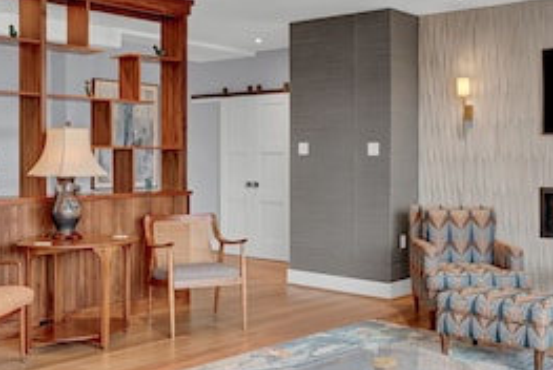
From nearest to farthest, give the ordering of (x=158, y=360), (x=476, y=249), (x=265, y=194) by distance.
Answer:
1. (x=158, y=360)
2. (x=476, y=249)
3. (x=265, y=194)

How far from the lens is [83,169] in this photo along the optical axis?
4.88 m

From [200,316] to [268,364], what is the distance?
151 cm

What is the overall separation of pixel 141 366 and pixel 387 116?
3257 mm

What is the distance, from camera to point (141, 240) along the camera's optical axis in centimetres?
586

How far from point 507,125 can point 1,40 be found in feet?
13.5

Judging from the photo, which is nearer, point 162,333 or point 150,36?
point 162,333

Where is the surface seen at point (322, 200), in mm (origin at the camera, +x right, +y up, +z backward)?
(440, -143, -6956)

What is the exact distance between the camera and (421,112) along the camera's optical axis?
6.86 metres

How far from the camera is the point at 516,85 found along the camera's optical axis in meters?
6.24

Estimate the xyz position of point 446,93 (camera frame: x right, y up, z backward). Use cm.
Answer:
(156, 84, -667)

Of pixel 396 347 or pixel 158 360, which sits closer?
pixel 396 347

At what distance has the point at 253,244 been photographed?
9.11 m

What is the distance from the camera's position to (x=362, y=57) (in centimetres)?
667

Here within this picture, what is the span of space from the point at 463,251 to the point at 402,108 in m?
1.49

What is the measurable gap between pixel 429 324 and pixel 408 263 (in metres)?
1.28

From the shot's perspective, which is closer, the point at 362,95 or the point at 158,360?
the point at 158,360

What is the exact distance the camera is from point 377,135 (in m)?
6.59

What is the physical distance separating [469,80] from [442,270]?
6.67 feet

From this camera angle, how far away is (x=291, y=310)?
5.98 metres

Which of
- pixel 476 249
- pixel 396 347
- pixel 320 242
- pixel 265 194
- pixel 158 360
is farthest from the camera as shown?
pixel 265 194

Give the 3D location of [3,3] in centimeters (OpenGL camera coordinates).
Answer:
(-241, 161, -650)

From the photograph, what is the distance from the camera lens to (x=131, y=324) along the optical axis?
5507mm
